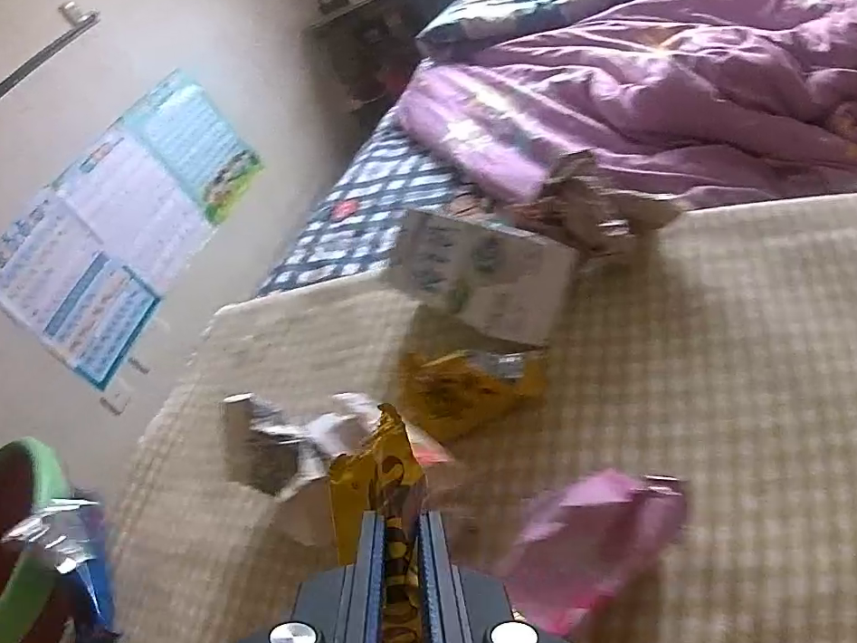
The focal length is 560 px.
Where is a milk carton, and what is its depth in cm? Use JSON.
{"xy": [485, 277], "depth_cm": 26.5}
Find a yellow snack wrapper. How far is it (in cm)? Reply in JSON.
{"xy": [377, 491], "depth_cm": 13.1}
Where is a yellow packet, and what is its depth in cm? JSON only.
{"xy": [468, 385], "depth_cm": 25.6}
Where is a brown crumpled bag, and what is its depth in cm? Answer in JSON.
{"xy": [603, 208], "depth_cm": 27.2}
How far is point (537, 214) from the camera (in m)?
0.282
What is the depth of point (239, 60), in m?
2.020
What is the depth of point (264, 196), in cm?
218.5
